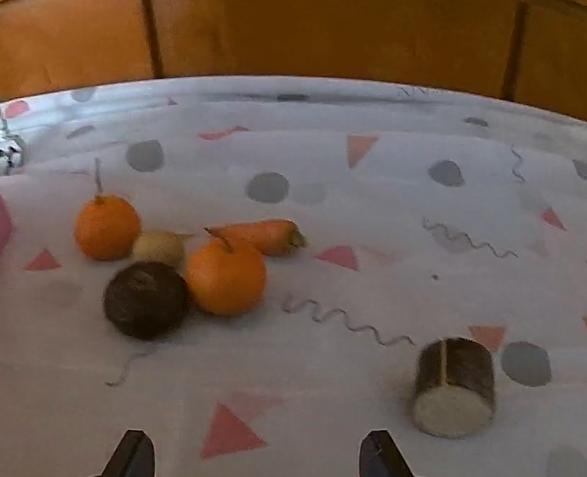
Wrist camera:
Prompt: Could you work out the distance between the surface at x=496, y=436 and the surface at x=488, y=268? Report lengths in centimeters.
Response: Roughly 11.5cm

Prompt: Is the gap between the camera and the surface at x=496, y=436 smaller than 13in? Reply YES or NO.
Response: YES

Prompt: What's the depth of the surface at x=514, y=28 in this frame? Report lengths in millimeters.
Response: Roughly 396mm

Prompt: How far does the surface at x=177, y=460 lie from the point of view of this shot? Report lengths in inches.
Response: Roughly 5.9in

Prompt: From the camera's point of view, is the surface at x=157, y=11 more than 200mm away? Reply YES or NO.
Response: YES

